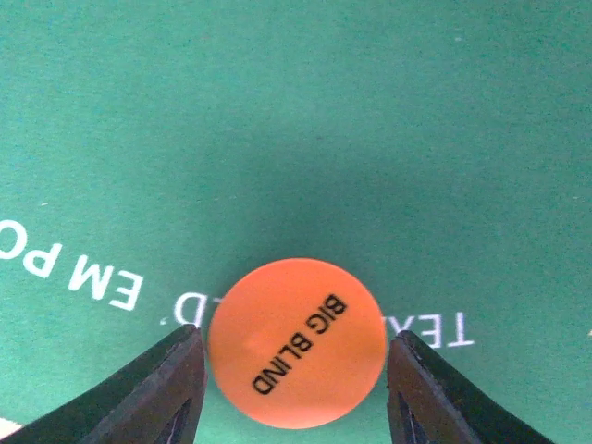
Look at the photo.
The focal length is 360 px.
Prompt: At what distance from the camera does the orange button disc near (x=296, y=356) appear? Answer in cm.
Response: The orange button disc near (x=296, y=356) lies at roughly 9.9cm from the camera.

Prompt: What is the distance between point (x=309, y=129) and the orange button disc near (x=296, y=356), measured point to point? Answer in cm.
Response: Measured in 3D, the distance from point (x=309, y=129) to the orange button disc near (x=296, y=356) is 6.2cm.

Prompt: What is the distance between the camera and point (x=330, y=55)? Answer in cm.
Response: In camera coordinates, point (x=330, y=55) has a depth of 9.6cm.

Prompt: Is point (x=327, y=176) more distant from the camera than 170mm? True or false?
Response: false

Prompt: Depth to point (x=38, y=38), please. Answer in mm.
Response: The estimated depth of point (x=38, y=38) from the camera is 93mm.

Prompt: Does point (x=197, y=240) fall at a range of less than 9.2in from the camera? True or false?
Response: true

